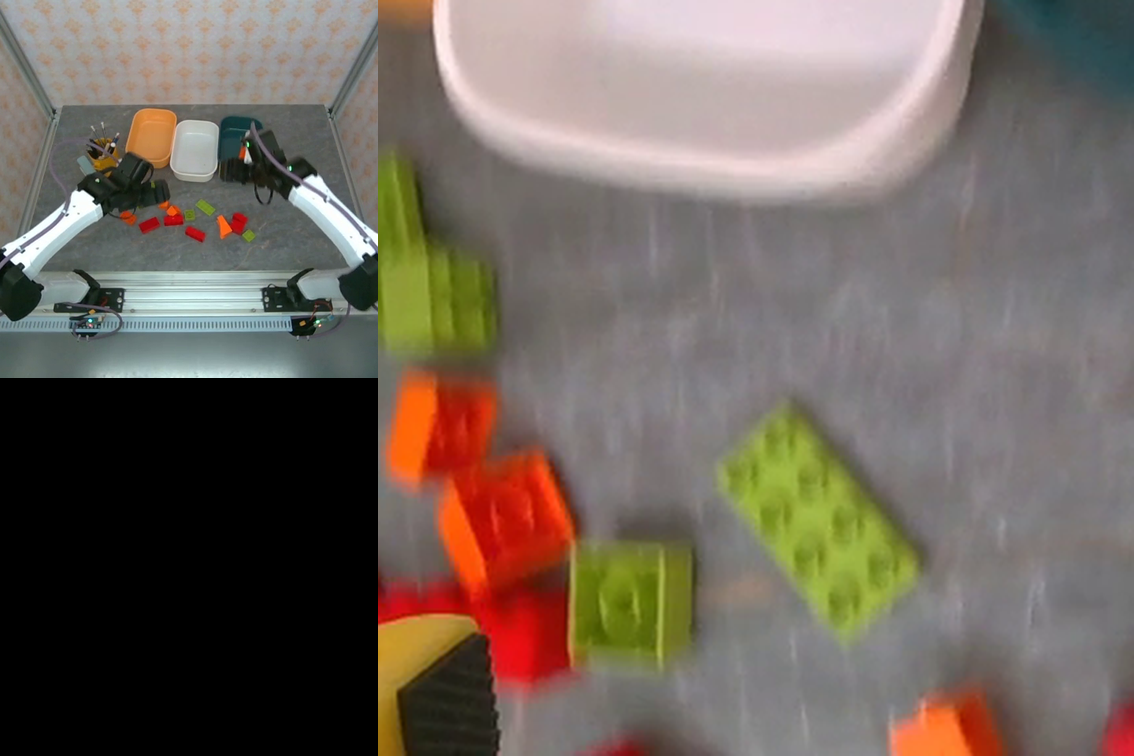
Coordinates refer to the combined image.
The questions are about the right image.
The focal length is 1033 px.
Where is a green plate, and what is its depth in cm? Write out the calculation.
Location: (819, 520)
Edge pixels: (749, 435), (887, 608)
Span in the image = sqrt((887 - 749)**2 + (608 - 435)**2) = 221 px
Actual span ~ 6.5 cm
Distance from the camera = focal length * actual span / span in the image = 1033 * 6.5 / 221 = 30.4 cm
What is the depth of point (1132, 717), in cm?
25.7
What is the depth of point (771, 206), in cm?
33.3
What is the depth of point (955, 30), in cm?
25.2
